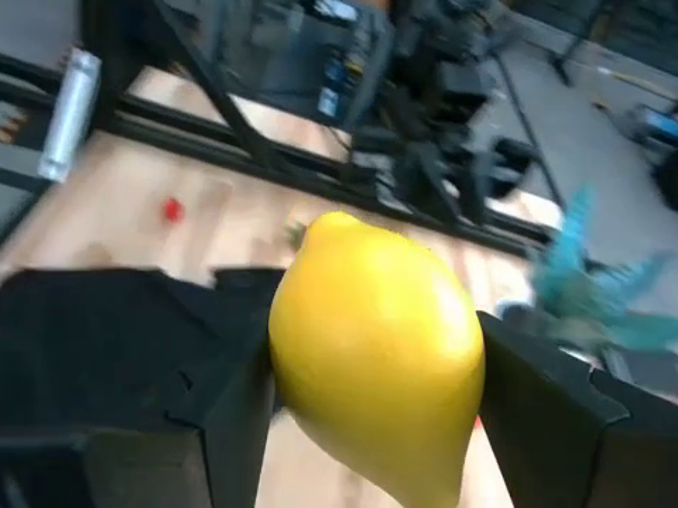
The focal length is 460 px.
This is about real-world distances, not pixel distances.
measured distance the point at (x=469, y=349) to the point at (x=213, y=285):
42.3 cm
the point at (x=656, y=89)/the point at (x=379, y=150) farther from lens:
The point at (x=656, y=89)
the point at (x=626, y=107) ↔ the point at (x=300, y=68) distance:
328.1 cm
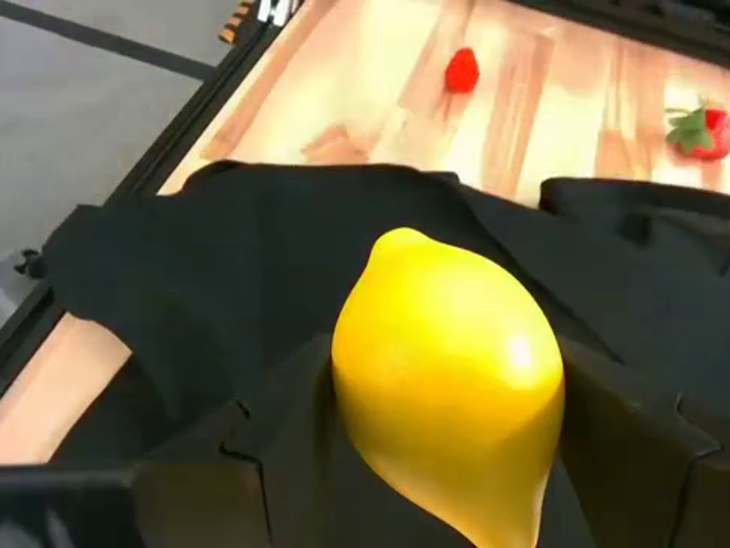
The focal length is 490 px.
measured distance the point at (x=516, y=524) to the point at (x=528, y=334):
3.7 cm
the point at (x=516, y=524)/the point at (x=641, y=492) farther from lens:
The point at (x=516, y=524)
the point at (x=437, y=318) ↔ the point at (x=660, y=95) distance:
35.3 cm
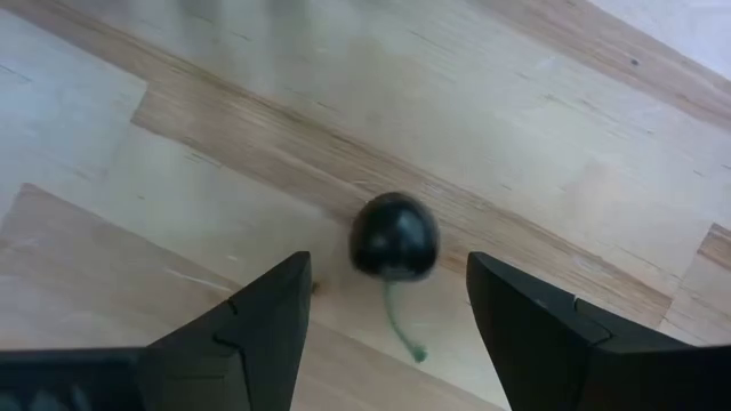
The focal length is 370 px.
measured distance the point at (x=266, y=88) to the point at (x=302, y=140):
2.0 cm
the point at (x=577, y=369)/the point at (x=318, y=227) farther from lens:
The point at (x=318, y=227)
the point at (x=318, y=227) ↔ the point at (x=231, y=239) distance:
2.7 cm
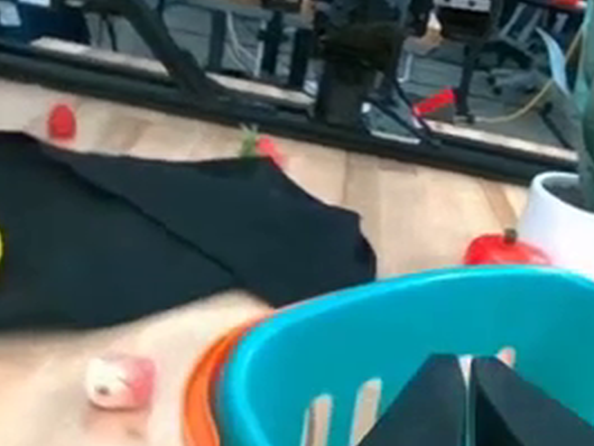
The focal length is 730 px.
measured distance the point at (x=48, y=332) to the point at (x=449, y=422):
35.0 cm
the point at (x=348, y=180)/the point at (x=449, y=422) farther from lens:
The point at (x=348, y=180)
the point at (x=115, y=348) ↔ the point at (x=348, y=180) distance:
33.4 cm
